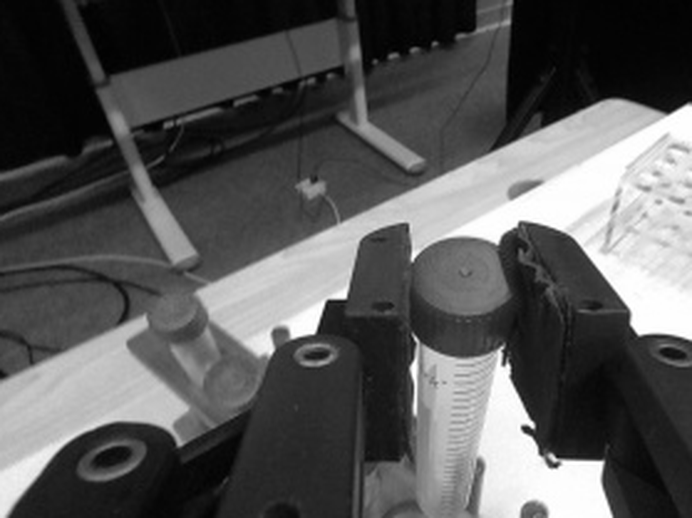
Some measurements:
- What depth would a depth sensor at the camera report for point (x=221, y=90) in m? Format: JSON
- {"estimate_m": 1.69}
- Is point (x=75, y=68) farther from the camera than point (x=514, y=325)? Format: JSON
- {"estimate": true}
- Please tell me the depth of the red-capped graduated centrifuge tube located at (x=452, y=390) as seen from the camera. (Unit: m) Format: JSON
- {"estimate_m": 0.10}
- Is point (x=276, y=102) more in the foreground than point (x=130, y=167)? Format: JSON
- {"estimate": false}
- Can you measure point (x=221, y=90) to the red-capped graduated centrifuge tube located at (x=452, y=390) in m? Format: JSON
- {"estimate_m": 1.72}
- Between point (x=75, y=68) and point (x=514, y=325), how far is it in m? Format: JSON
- {"estimate_m": 2.11}
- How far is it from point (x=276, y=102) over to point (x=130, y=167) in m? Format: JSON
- {"estimate_m": 0.80}
